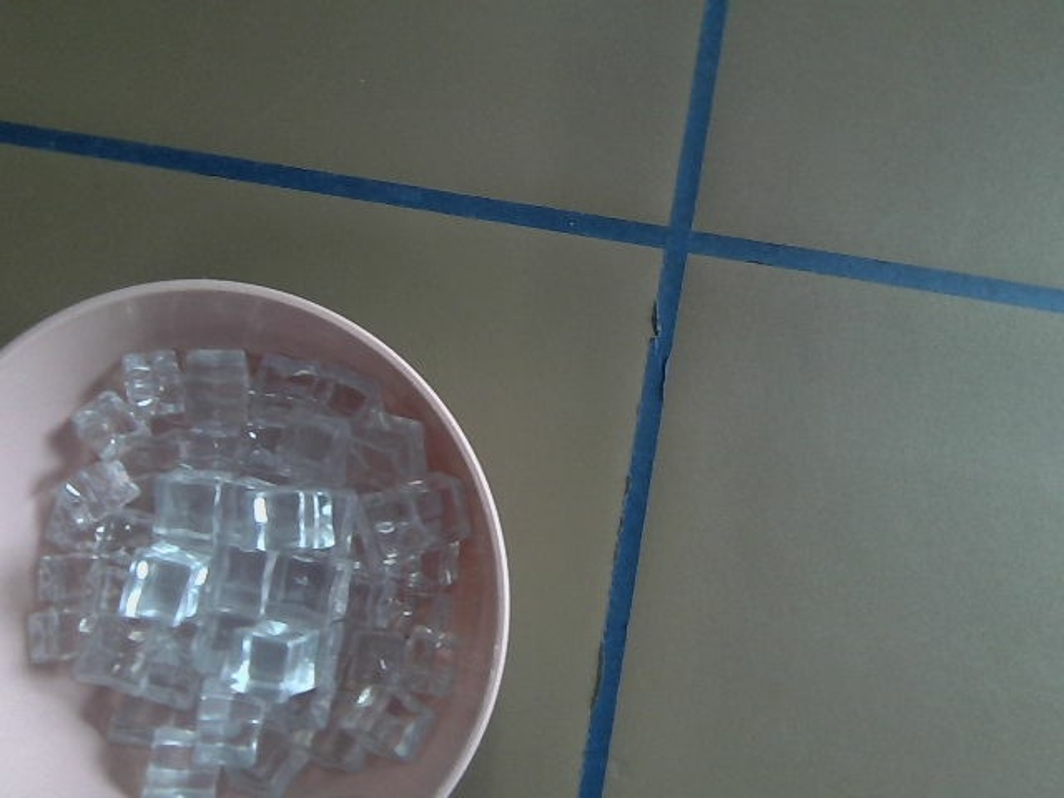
Any idea how wide the ice at (105, 423) is? Answer in a sentence.
=> Edge to edge, the ice at (105, 423) spans 22 mm.
Could you estimate how far the ice at (105, 423) is from the camera? Answer in a sentence.
=> In this image, the depth of the ice at (105, 423) is roughly 294 mm.
